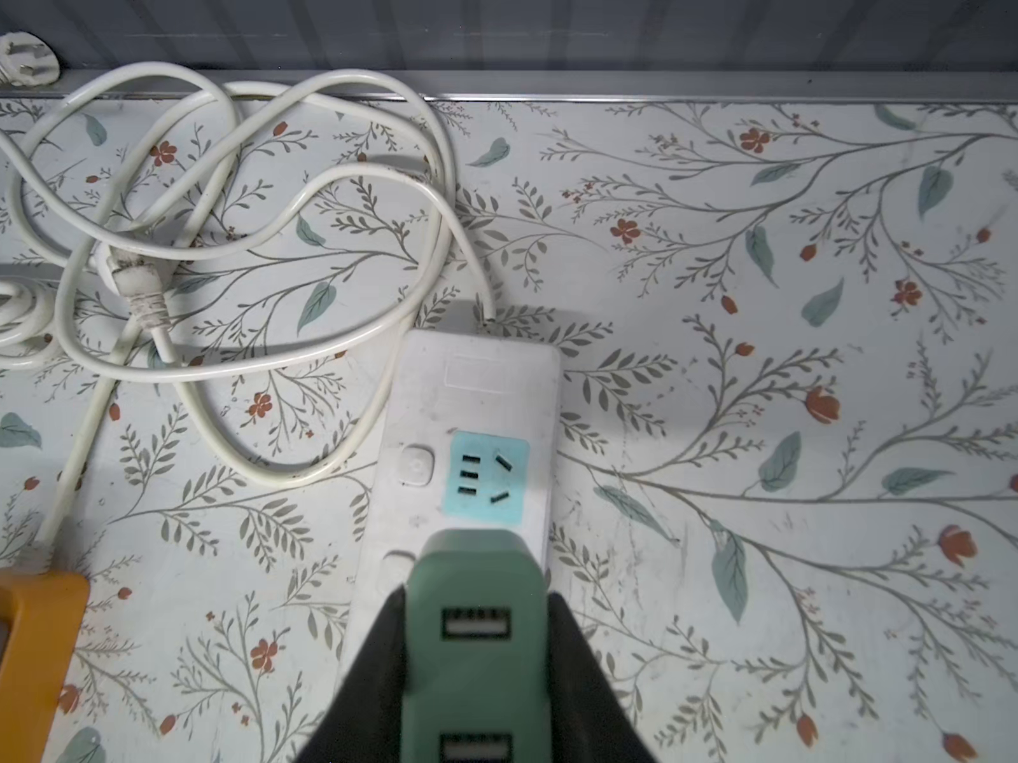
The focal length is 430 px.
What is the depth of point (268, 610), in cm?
20.7
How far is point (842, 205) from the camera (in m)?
0.233
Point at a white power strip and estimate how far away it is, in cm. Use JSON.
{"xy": [469, 438], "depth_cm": 19.1}
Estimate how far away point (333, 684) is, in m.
0.197
